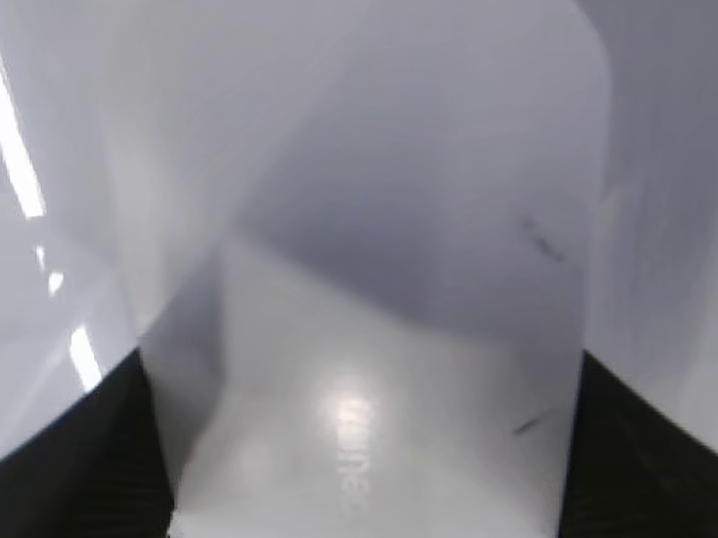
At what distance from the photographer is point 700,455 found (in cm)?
8.1

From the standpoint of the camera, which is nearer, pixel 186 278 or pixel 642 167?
pixel 186 278

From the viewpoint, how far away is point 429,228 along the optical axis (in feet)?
0.286

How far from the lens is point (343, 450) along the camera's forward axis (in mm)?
100

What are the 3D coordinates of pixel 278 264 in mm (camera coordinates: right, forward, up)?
(-11, 91, 1)

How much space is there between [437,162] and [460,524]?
5.5cm

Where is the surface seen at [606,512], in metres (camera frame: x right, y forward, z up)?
(0.032, 0.090, -0.031)

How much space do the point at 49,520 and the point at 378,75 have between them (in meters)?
0.060

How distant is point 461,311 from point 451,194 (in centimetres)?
1.6

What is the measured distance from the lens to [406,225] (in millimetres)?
87

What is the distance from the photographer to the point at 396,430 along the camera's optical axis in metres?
0.098

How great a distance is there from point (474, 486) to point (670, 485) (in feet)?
0.104

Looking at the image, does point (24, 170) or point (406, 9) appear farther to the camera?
point (24, 170)

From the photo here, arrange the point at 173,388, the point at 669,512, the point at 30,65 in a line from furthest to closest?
the point at 30,65 > the point at 173,388 > the point at 669,512

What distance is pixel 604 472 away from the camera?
0.090m

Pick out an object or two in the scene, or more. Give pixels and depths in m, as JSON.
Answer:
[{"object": "white eraser", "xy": [363, 246], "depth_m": 0.089}]

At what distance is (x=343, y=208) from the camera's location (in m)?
0.087

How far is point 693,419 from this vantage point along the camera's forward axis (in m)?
0.159
